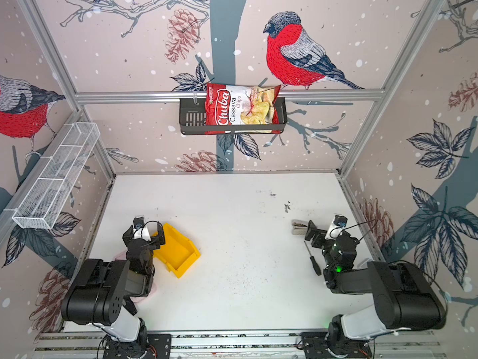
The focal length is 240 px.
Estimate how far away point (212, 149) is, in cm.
118.0
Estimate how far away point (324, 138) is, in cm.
112.4
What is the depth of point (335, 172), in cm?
125.2
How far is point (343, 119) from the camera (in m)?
1.05
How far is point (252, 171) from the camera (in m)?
1.27
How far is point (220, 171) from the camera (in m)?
1.27
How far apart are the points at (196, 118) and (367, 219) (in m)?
0.87
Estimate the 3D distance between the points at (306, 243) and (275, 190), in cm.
29.9
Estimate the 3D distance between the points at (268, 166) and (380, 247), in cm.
60.3
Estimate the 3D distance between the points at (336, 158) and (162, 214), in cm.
90.0
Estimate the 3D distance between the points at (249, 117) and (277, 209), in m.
0.43
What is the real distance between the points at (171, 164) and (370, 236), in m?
0.98
